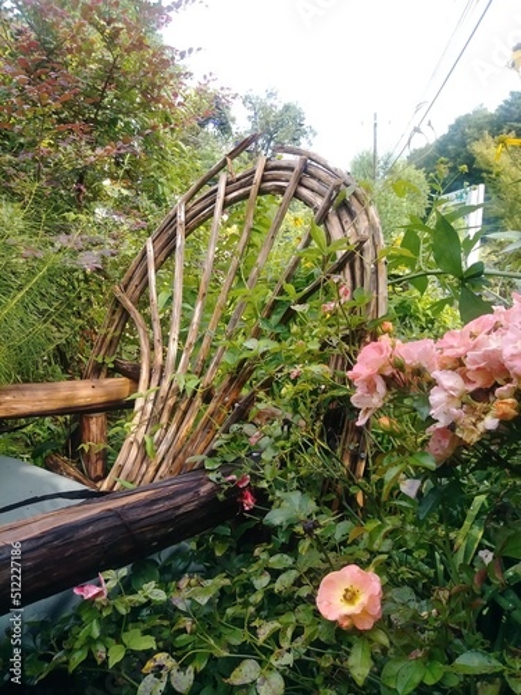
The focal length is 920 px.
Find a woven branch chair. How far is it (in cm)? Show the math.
Position in the image: (224, 323)
Endpoints: (102, 487), (324, 161)
Span in the image = √((324 − 102)² + (487 − 161)²) = 394 px
Real span ≈ 81.3 cm
Depth = focal length × real span ÷ span in the image = 920 × 81.3 ÷ 394 = 189.8 cm
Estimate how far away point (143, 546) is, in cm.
151.5
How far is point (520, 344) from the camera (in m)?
1.224
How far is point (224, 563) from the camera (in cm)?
163.9
